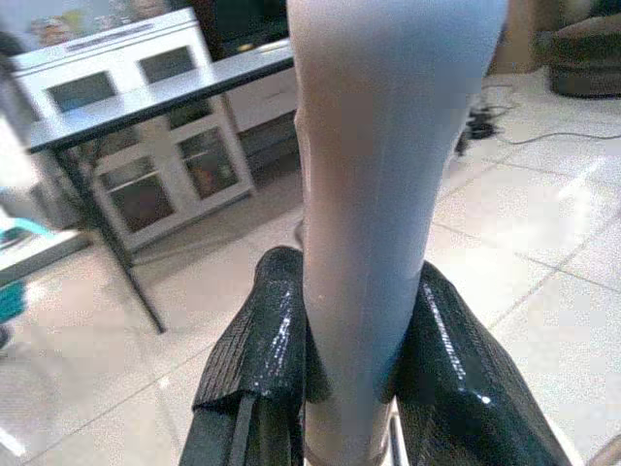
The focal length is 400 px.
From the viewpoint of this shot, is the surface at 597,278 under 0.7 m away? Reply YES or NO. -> NO.
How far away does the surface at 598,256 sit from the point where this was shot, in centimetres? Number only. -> 105.1
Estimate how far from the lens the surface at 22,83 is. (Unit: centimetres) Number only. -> 127.5
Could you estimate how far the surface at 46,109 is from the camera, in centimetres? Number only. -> 132.5
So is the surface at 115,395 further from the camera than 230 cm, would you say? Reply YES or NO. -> NO.
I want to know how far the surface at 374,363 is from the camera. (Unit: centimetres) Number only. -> 6.8
